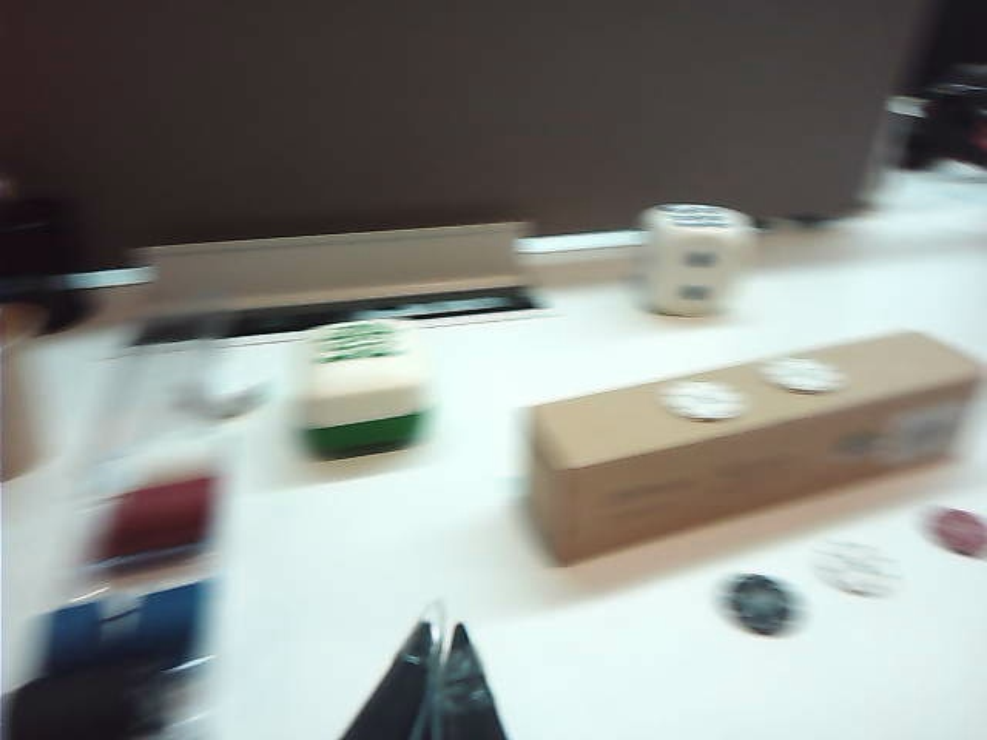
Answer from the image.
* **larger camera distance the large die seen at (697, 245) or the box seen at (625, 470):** large die
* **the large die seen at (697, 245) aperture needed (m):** 0.09
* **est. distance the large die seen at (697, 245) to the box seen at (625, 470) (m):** 0.31
